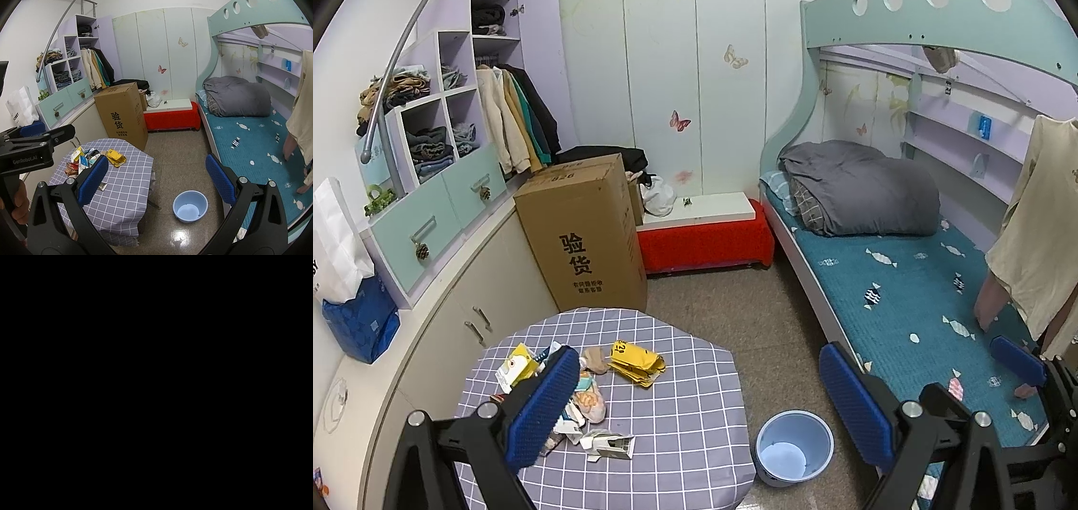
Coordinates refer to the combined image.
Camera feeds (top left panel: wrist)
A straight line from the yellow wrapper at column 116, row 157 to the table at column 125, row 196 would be 18.5 centimetres long.
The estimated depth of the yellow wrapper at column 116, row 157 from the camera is 50.4 centimetres.
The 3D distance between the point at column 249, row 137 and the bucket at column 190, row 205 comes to 80.7 centimetres.
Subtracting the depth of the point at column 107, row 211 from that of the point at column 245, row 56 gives 99.2 centimetres.
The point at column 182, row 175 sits 116.2 centimetres from the camera.
